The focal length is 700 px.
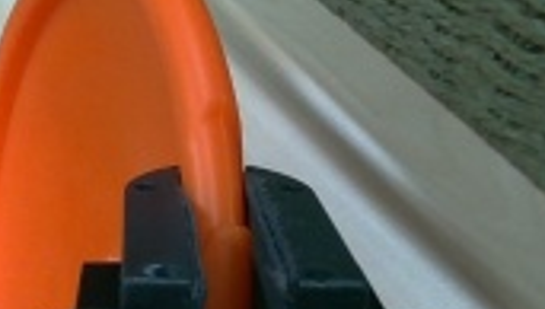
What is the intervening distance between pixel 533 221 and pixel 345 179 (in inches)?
2.39

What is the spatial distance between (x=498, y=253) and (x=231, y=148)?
0.539 ft

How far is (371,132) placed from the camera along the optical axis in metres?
0.27

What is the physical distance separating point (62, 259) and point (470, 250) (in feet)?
0.43

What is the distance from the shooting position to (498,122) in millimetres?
243

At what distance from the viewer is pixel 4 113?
221 millimetres

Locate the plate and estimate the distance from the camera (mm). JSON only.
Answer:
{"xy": [90, 173], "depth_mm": 194}

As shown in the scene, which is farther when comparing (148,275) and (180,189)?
(180,189)

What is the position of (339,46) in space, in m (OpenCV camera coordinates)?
(0.025, -0.043, 0.284)

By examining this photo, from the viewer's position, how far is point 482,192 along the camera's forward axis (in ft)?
0.82

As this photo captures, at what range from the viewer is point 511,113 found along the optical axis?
23.5cm

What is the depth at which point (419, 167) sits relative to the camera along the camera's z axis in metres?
0.26

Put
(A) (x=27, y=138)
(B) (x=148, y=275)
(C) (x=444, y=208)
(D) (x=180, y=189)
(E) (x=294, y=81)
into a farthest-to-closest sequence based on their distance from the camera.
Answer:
(E) (x=294, y=81), (C) (x=444, y=208), (A) (x=27, y=138), (D) (x=180, y=189), (B) (x=148, y=275)

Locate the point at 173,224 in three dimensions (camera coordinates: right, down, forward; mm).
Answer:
(-13, 9, 87)

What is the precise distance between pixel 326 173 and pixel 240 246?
0.17 meters

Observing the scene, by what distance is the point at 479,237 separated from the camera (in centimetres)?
24.2

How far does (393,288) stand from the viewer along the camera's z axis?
0.772 feet
